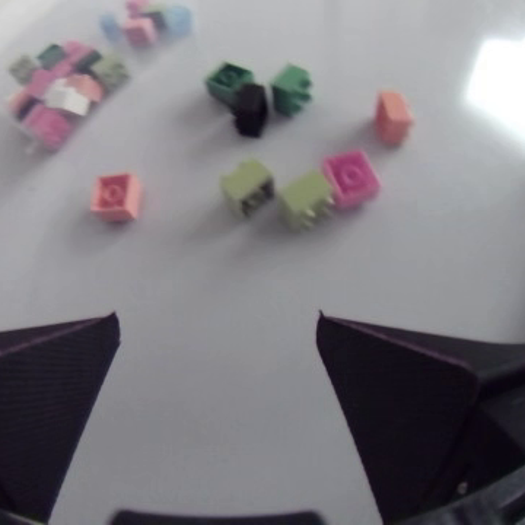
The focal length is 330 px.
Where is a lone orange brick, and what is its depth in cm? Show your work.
Pixel: (115, 197)
Endpoints: (115, 175), (115, 222)
Size in pixels = 222 − 175 = 47 px
Actual size ≈ 3.7 cm
Distance = focal length × actual size / size in pixels = 330 × 3.7 / 47 = 26.0 cm
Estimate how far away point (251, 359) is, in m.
0.198
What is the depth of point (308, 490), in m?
0.156
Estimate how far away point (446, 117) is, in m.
0.233
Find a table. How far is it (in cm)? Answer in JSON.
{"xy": [203, 248], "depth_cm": 23.4}
